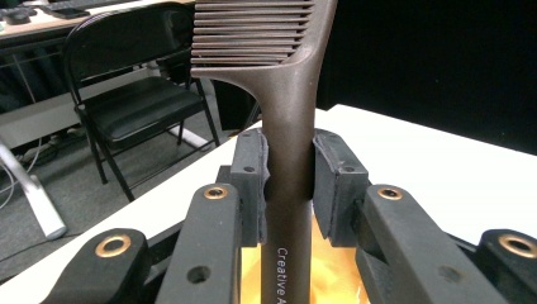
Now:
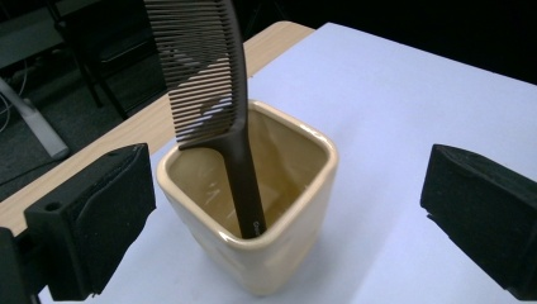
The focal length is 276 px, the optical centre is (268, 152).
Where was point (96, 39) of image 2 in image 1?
[111, 120]
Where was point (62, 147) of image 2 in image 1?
[59, 225]
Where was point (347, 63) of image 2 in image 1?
[362, 143]
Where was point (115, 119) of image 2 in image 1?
[119, 196]
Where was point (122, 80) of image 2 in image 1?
[130, 157]
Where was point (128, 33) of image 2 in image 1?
[142, 114]
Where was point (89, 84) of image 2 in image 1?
[97, 161]
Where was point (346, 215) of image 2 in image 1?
out of view
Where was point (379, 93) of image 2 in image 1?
[401, 172]
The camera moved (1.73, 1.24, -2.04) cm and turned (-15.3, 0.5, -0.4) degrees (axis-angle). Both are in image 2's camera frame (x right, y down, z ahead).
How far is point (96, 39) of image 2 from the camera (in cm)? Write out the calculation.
Same point in image 1: (111, 120)
Lens distortion: small
With the camera's turn undone = (111, 120) rotated by (15.3, -0.5, 0.4) degrees = (97, 39)
Shift in x = 97 - 96 = 1 px, too small to triangulate
Depth ≈ 91.7 cm
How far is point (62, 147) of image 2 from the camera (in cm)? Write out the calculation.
Same point in image 1: (59, 225)
Lens distortion: small
With the camera's turn undone = (59, 225) rotated by (15.3, -0.5, 0.4) degrees = (62, 148)
Shift in y = 148 - 147 = 1 px, too small to triangulate
Depth ≈ 116.7 cm
